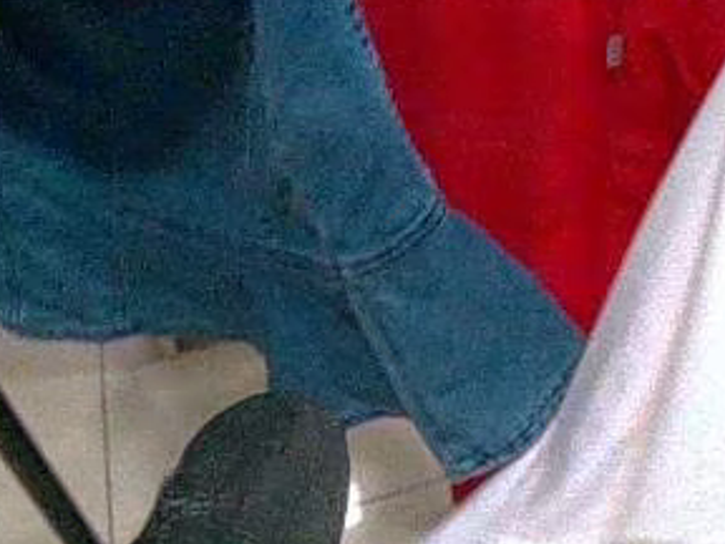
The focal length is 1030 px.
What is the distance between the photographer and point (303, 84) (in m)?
0.378

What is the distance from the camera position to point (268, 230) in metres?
0.459

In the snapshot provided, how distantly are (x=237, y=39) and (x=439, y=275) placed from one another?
0.122m

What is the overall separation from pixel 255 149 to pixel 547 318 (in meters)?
0.142

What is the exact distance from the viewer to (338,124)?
38.7cm

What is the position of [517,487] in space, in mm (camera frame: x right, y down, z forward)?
(70, 98, 456)

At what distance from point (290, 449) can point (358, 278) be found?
0.334 meters

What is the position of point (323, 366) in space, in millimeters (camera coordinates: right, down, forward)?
(-18, 46, 494)

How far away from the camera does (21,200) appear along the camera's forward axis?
543 millimetres

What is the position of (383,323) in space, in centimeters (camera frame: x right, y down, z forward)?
(0.9, 2.2, 43.3)

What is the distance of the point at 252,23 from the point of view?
0.386 meters

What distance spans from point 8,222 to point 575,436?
1.032 feet

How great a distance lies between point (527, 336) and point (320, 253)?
97mm

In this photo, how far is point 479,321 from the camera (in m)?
0.441

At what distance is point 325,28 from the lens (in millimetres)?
363

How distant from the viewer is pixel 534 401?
0.449 metres

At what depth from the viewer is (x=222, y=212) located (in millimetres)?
480
